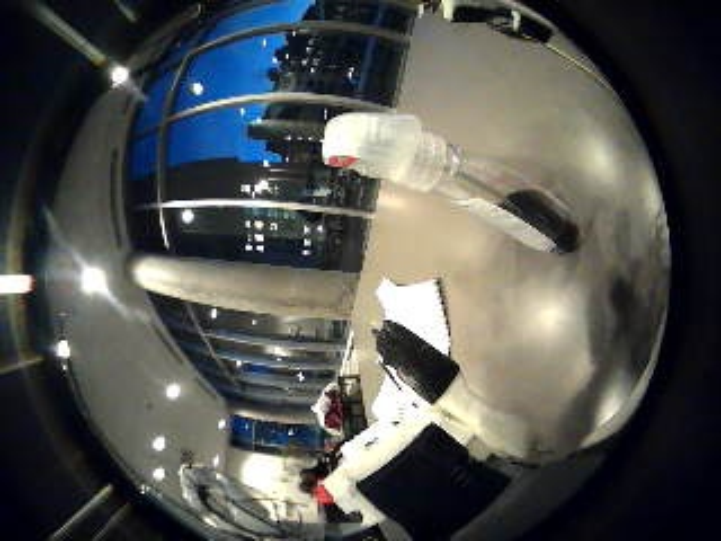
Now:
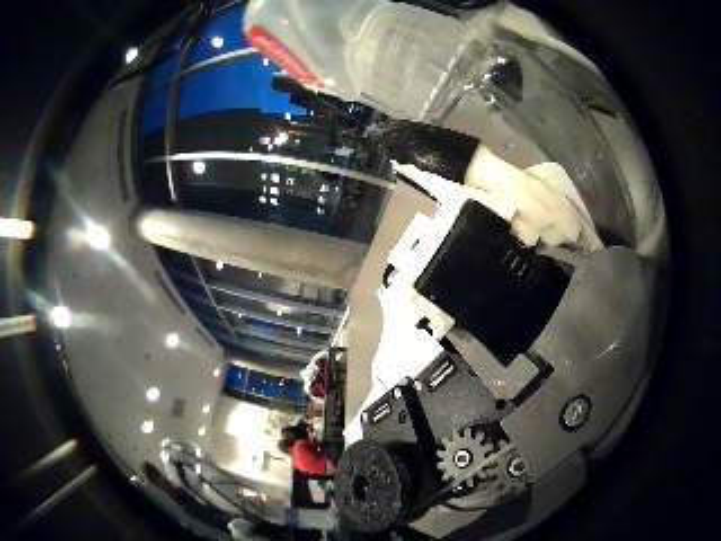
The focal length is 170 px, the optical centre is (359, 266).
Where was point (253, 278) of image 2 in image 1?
[249, 324]
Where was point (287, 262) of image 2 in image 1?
[285, 298]
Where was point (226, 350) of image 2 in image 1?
[229, 401]
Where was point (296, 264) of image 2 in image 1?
[294, 299]
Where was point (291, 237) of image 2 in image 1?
[286, 275]
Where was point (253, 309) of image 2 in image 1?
[252, 355]
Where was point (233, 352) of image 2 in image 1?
[236, 403]
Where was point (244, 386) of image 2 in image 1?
[252, 437]
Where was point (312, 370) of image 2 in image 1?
[323, 403]
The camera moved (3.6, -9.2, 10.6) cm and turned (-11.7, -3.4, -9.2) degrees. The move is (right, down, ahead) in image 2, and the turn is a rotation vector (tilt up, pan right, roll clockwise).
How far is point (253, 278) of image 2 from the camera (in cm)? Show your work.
In image 1: (249, 324)
Lens distortion: too large to triangulate
Depth ≈ 346.2 cm
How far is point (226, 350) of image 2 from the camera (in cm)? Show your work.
In image 1: (229, 401)
Lens distortion: too large to triangulate
Depth ≈ 487.0 cm
